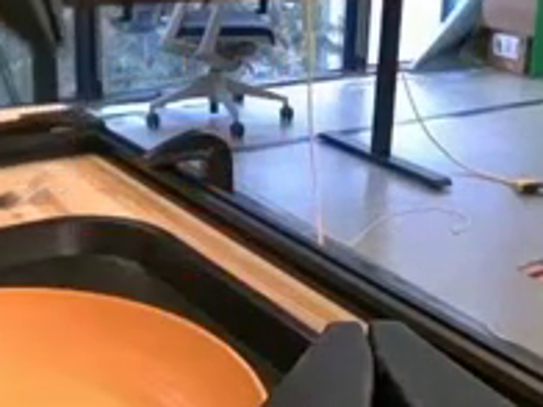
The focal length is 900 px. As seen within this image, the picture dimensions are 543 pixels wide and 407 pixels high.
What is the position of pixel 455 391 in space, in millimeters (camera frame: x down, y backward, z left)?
(18, -83, -17)

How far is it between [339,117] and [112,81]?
3.366ft

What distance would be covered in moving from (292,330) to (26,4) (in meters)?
0.207

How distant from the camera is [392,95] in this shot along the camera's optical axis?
11.515ft

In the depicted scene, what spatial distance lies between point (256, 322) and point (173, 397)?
88 mm

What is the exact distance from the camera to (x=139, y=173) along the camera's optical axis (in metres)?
0.755

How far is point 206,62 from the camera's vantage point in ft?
12.749

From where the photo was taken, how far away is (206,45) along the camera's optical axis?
3.836 m

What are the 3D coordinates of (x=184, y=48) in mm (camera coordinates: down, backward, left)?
(-670, -3896, 375)

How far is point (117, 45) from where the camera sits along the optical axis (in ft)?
12.793

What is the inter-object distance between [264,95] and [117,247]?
3.519m

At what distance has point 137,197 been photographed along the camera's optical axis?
0.709 metres

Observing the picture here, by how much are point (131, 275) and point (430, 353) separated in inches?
19.25

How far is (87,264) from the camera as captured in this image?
582 millimetres

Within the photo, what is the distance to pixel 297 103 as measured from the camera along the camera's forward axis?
4253 mm

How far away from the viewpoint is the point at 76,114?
0.857 m

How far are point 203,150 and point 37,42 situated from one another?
1.081 feet

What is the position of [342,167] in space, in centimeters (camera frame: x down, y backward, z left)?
(-14.0, -350.4, -27.7)
